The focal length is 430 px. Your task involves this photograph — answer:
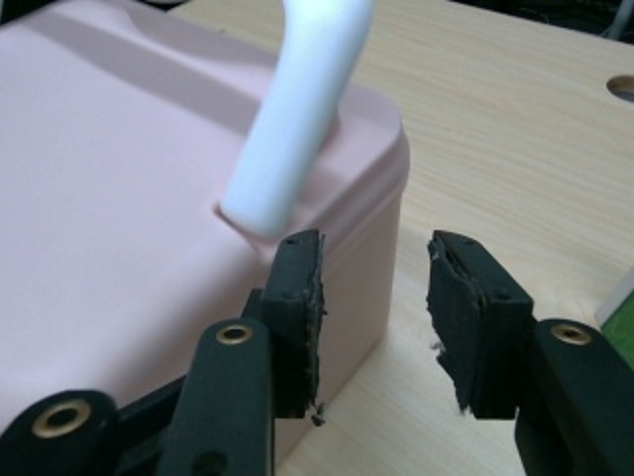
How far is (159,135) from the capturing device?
164 mm

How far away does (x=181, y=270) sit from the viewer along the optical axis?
0.406 ft

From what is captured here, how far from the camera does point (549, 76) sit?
414 millimetres

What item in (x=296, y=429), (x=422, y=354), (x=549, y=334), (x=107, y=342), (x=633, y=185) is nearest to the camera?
(x=549, y=334)

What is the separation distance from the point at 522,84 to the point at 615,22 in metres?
1.37

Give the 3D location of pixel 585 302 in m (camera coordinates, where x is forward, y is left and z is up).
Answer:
(0.257, -0.166, -0.040)

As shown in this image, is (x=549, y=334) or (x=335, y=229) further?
(x=335, y=229)

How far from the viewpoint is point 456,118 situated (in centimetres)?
38.4

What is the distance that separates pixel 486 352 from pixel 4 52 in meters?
0.25

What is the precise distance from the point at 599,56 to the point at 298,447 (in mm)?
471

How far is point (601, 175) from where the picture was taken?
32.3 centimetres

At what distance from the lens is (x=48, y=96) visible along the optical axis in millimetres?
185

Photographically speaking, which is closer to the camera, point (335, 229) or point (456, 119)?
point (335, 229)

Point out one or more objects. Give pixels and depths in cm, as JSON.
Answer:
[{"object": "handle", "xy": [302, 110], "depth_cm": 11.3}]

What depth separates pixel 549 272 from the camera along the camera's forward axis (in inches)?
10.73

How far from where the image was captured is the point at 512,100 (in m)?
0.39

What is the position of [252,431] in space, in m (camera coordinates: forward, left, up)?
(0.051, 0.007, -0.023)

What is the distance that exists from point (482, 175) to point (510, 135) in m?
0.06
